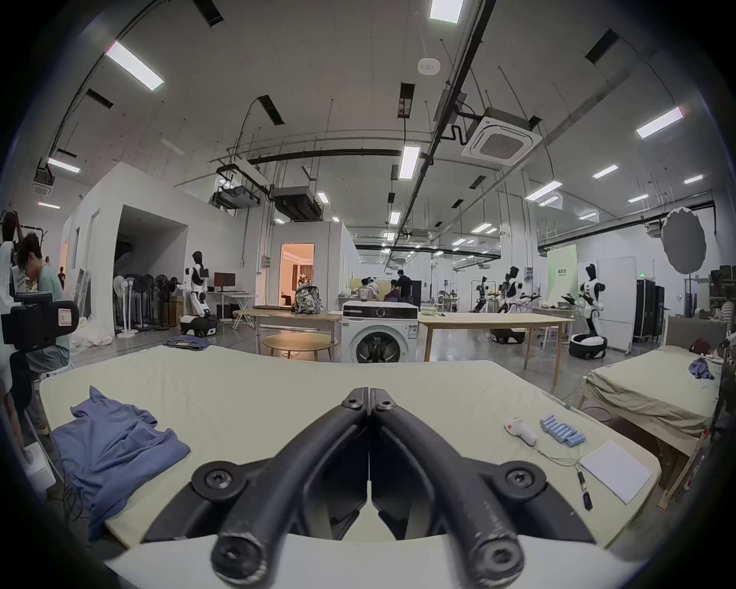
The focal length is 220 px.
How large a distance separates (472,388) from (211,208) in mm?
6545

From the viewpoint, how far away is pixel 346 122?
14.646ft

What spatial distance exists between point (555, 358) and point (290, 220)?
25.843 ft

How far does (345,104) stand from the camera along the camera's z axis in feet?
12.616

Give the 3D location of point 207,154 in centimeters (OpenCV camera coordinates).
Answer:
(-527.1, -459.1, 486.8)

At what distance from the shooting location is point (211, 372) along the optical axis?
2.537ft

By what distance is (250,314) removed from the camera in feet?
5.614

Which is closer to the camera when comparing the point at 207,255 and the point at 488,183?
the point at 207,255

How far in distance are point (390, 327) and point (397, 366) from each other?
548 mm

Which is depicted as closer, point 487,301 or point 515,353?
point 515,353

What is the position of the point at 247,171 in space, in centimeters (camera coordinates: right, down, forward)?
(-254.5, -260.2, 367.9)

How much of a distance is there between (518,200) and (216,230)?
30.051 feet

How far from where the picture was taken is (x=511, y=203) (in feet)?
18.498

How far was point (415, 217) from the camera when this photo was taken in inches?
347.98

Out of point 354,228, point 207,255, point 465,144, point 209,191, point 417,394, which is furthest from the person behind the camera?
point 354,228

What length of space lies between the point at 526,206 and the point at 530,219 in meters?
0.456

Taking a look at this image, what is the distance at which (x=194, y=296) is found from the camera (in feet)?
10.311

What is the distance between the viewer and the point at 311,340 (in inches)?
82.61

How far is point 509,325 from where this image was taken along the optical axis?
1.622m

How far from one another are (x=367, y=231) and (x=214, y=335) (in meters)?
7.014

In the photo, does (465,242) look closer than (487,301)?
No

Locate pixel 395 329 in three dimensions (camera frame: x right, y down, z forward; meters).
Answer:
(0.209, 0.268, 1.648)

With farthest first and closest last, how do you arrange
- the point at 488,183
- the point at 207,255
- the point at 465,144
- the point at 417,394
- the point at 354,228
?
the point at 354,228
the point at 488,183
the point at 207,255
the point at 465,144
the point at 417,394
